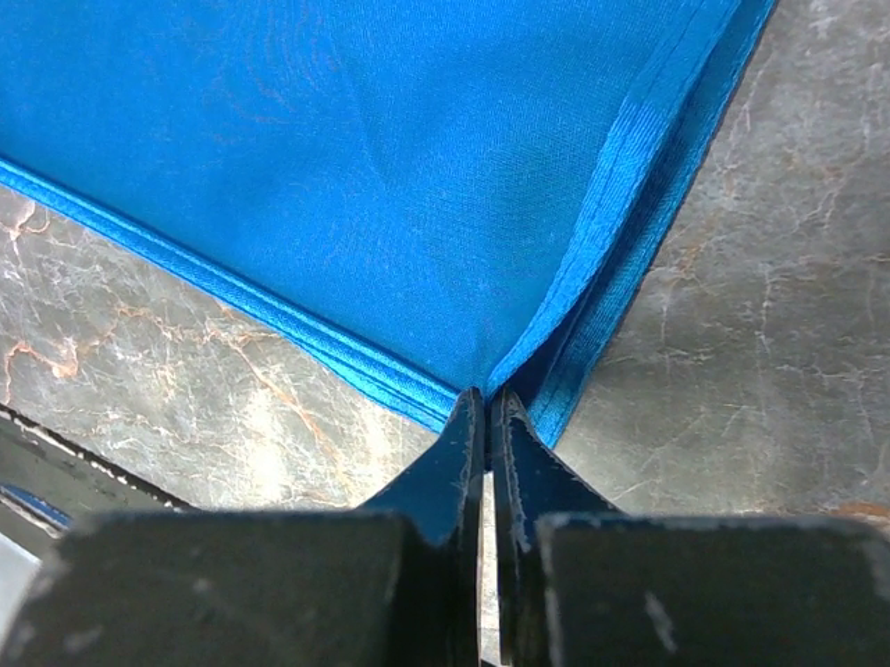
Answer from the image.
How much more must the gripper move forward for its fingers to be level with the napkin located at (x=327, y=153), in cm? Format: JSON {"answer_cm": 5.5}
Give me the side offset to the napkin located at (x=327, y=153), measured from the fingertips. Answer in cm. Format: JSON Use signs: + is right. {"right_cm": -4.3}
